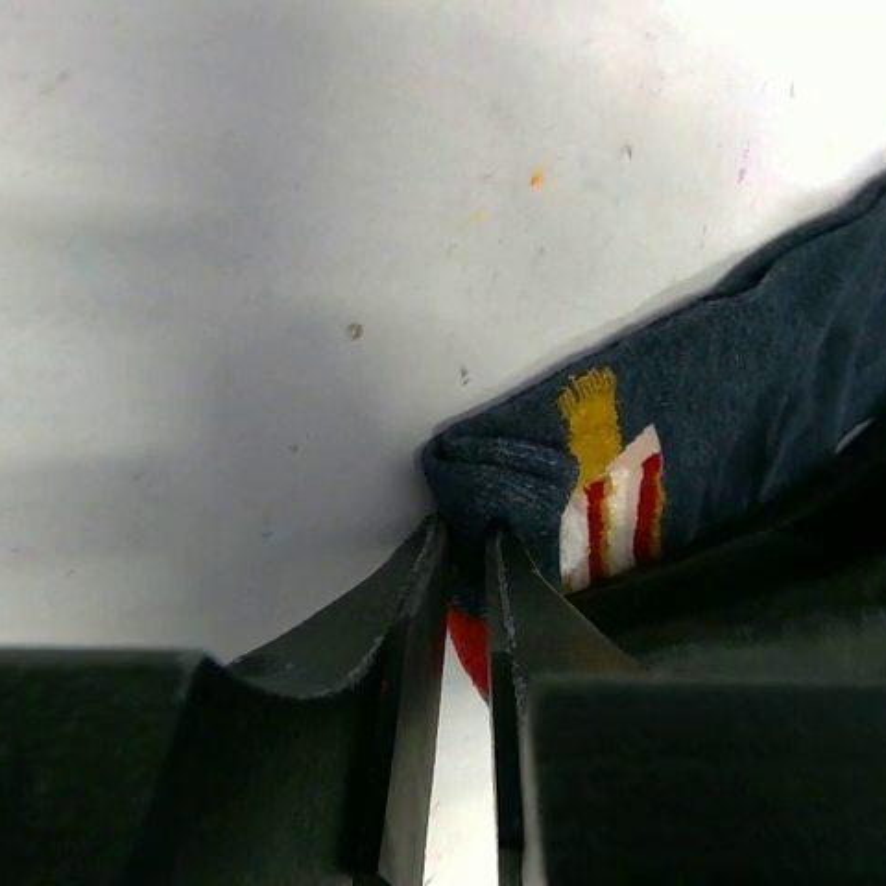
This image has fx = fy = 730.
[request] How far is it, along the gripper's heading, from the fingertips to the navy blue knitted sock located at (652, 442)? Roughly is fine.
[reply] 3cm
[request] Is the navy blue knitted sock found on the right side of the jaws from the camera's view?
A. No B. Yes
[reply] B.
